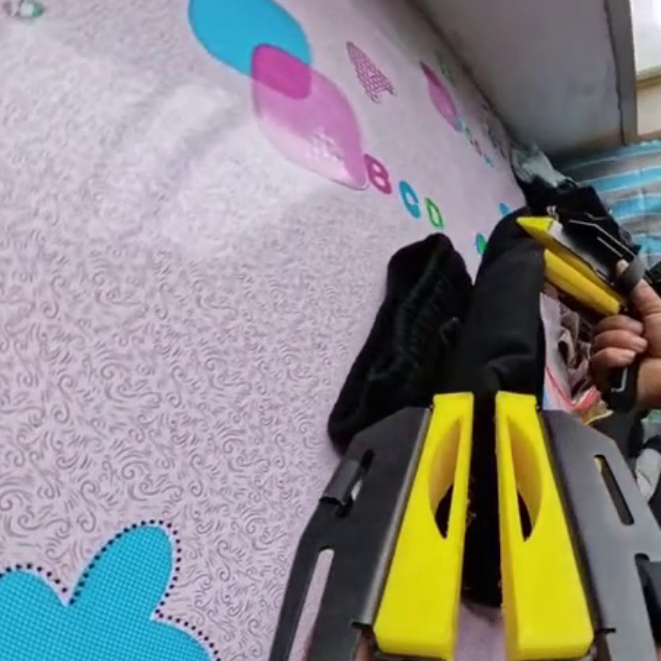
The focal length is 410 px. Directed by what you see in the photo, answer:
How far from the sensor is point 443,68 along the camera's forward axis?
0.981 m

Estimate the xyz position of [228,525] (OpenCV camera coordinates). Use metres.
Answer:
(-0.065, 0.108, 0.226)

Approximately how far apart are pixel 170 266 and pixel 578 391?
3.718 feet

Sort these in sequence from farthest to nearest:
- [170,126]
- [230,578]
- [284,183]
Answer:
[284,183] → [170,126] → [230,578]

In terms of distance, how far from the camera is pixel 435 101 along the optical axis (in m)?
0.808

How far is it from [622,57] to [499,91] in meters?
0.462

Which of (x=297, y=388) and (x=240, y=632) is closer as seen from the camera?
(x=240, y=632)

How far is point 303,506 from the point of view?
26.9cm

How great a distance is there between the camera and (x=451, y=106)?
90.4cm

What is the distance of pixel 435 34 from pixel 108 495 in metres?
1.308

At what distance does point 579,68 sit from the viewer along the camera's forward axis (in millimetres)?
1131

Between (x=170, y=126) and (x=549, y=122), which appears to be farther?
(x=549, y=122)

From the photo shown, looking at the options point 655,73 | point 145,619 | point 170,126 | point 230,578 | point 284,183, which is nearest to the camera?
point 145,619

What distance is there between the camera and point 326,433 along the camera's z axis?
30.9 centimetres

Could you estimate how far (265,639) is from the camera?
20.6cm

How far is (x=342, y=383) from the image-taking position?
1.111 ft

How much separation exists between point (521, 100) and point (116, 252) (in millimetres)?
1610

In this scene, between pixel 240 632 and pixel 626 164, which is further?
pixel 626 164

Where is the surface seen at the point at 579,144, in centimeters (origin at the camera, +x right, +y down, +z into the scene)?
(106.5, -92.3, 158.9)

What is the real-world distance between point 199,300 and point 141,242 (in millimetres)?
51

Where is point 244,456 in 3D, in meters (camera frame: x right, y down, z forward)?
(-0.055, 0.075, 0.251)

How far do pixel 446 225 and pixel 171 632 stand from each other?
0.614 m

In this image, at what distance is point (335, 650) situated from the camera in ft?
0.183
